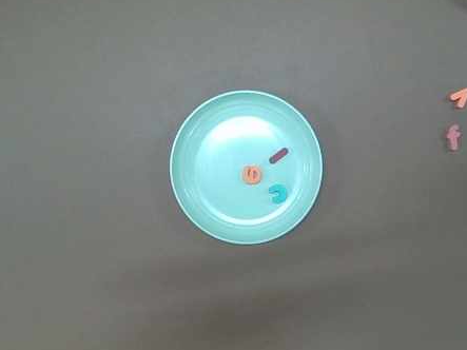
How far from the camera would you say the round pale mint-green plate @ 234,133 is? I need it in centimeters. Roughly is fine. 54
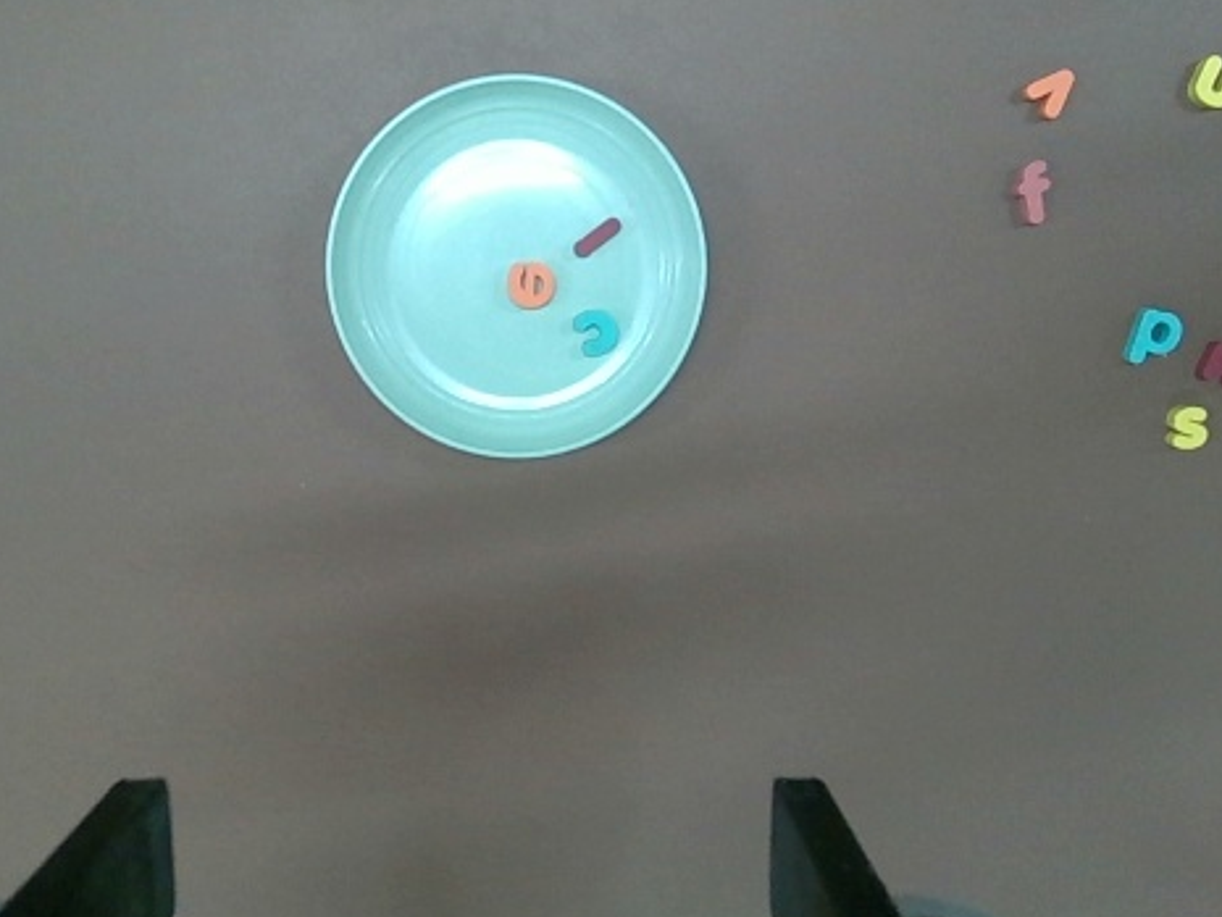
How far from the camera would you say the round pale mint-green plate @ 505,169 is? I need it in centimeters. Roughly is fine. 54
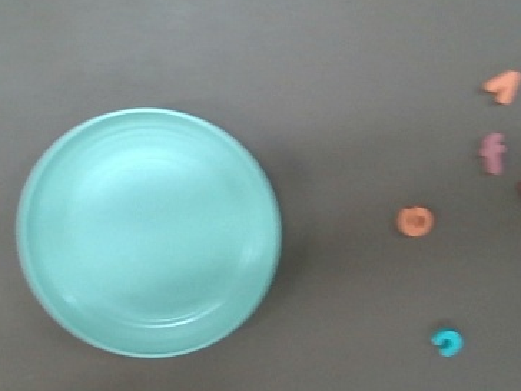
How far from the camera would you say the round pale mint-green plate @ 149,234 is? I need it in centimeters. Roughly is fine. 44
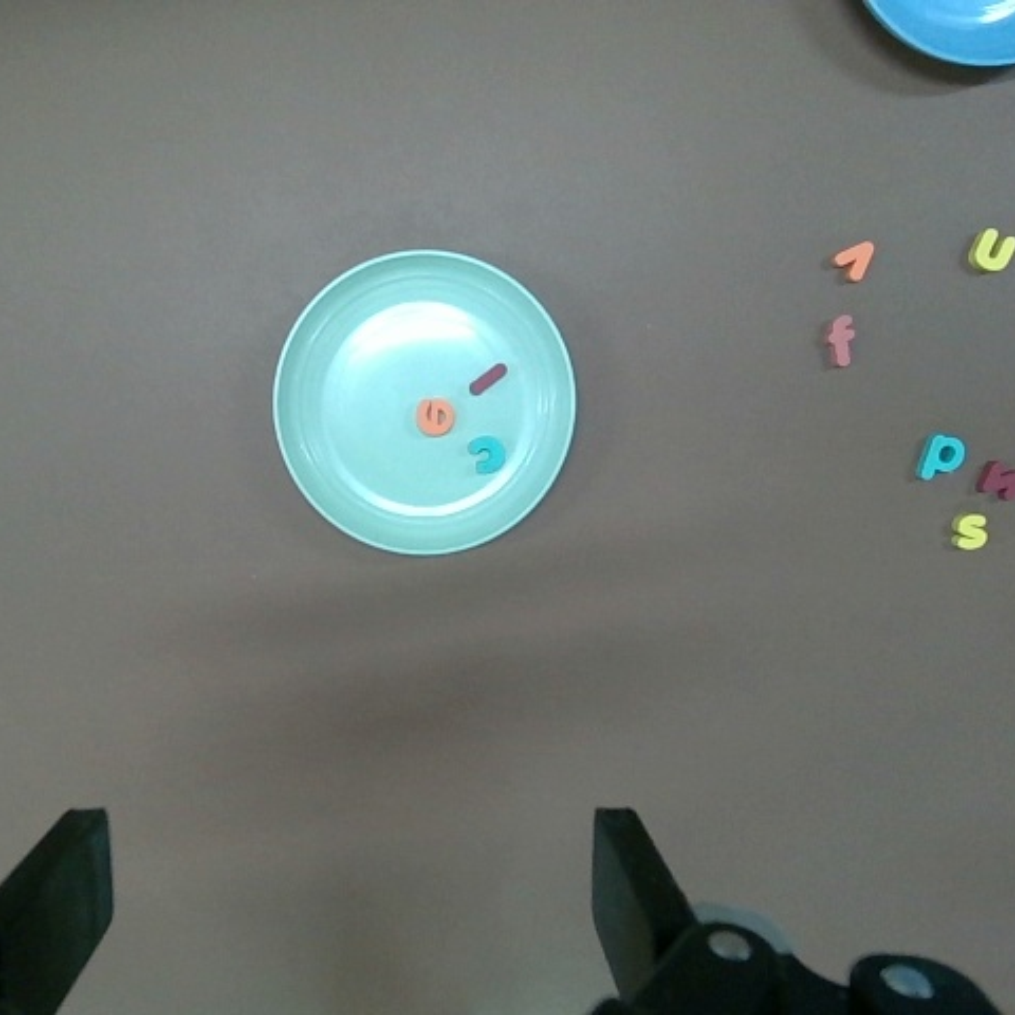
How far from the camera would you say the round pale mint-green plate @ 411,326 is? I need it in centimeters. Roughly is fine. 54
